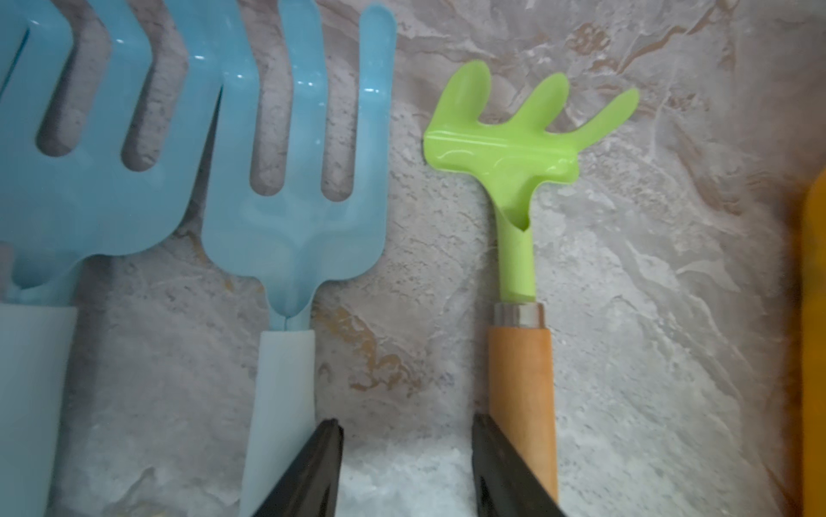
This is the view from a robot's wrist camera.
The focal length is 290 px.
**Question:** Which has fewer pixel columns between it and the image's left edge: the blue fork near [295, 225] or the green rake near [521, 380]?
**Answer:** the blue fork

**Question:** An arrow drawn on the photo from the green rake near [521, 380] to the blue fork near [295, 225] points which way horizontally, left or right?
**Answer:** left

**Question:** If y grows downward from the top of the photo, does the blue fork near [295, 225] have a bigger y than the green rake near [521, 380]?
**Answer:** no

